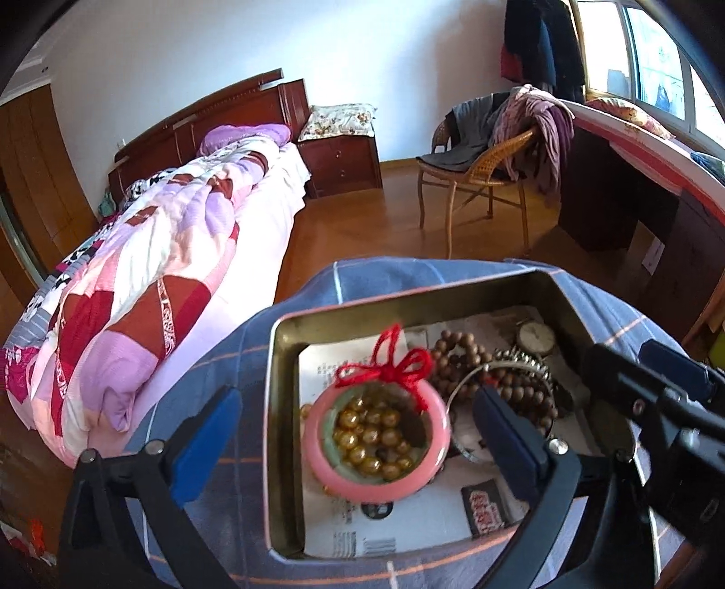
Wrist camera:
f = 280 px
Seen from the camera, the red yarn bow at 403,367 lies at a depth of 14.5 cm.
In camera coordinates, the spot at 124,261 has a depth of 53.3 cm.
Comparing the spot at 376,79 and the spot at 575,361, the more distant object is the spot at 376,79.
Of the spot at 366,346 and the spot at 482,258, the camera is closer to the spot at 366,346.
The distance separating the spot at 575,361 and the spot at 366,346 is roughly 15.4 cm.
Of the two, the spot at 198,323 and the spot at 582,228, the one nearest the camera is the spot at 198,323.
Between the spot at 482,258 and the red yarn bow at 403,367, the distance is 118.2 cm.
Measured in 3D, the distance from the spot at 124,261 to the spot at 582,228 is 189.0 cm.
